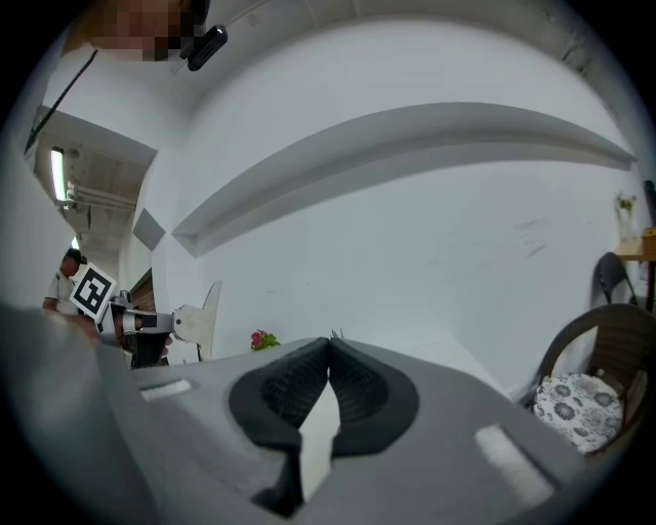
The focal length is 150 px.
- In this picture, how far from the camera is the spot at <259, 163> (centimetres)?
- 46.7 cm
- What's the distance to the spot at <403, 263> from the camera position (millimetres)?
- 470 mm
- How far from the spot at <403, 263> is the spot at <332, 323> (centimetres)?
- 31.9 cm
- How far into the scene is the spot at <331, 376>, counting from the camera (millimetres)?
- 100 mm
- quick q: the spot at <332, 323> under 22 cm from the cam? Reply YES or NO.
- NO
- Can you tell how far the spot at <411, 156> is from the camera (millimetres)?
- 469 mm
